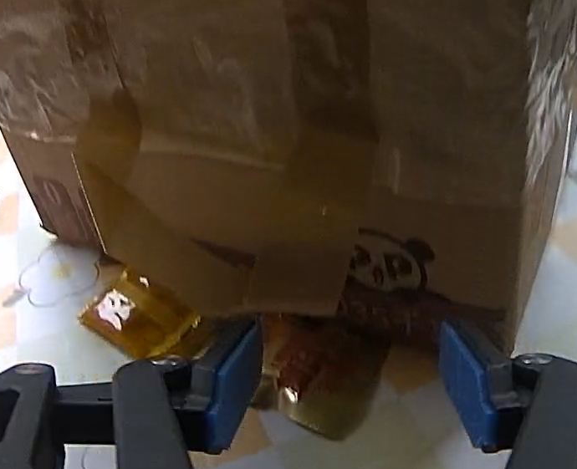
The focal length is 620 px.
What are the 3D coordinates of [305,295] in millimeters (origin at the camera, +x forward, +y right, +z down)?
(198, 5, 19)

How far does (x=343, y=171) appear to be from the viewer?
0.201 meters

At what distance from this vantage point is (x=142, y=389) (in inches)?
3.56

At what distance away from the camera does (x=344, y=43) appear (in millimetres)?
182

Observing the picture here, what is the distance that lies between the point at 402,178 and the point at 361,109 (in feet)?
0.091

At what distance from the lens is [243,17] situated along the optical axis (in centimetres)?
19.4

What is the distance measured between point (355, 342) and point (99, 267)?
6.46 inches

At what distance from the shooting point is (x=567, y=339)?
0.252 m

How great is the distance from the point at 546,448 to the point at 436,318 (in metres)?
0.177

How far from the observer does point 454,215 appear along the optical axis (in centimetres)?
20.6

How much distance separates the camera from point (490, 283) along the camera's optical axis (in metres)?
0.218

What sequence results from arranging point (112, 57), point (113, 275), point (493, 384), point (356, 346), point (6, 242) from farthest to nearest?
point (6, 242), point (113, 275), point (356, 346), point (112, 57), point (493, 384)

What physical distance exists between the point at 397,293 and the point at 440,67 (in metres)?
0.102

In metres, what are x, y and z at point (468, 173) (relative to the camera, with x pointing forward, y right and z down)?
(0.192, 0.057, -0.019)

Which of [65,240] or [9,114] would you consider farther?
[65,240]

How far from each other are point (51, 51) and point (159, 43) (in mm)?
72

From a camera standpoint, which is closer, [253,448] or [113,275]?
[253,448]

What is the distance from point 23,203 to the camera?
427 millimetres

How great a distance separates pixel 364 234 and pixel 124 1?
12.6cm

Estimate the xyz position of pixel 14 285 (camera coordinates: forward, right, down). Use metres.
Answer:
(0.356, -0.167, 0.033)

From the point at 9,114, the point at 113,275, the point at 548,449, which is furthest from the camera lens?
the point at 113,275

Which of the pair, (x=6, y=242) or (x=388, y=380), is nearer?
(x=388, y=380)

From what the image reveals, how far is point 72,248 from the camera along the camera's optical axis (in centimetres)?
37.3
